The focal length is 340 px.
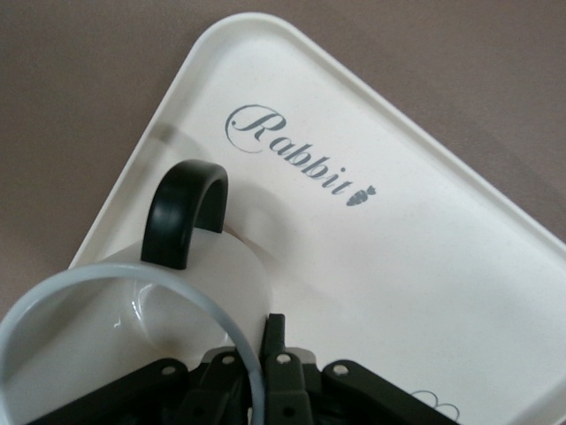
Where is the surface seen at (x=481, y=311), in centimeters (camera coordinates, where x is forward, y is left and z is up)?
(20.4, -11.8, -5.7)

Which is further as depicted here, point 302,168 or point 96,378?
point 302,168

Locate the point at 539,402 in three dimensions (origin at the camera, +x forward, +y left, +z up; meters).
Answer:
(0.223, -0.166, -0.122)

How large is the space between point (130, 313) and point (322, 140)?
0.431 ft

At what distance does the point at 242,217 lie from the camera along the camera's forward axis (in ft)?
0.62

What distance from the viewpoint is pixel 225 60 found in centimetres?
16.6

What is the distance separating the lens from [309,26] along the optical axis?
165 millimetres

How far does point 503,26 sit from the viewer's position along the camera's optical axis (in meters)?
0.16

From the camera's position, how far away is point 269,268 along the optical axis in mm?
198

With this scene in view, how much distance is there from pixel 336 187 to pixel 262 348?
9.1cm

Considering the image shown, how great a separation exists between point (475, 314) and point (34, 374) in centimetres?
22.1

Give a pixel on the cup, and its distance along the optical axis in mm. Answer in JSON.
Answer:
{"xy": [133, 310], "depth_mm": 174}

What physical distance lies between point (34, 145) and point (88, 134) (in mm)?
32

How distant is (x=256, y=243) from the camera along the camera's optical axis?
7.63 inches

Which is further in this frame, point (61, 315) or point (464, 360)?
point (464, 360)

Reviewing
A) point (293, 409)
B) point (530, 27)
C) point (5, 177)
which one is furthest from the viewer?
point (5, 177)

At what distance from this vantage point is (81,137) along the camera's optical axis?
184 millimetres

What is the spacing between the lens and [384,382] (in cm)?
10.4
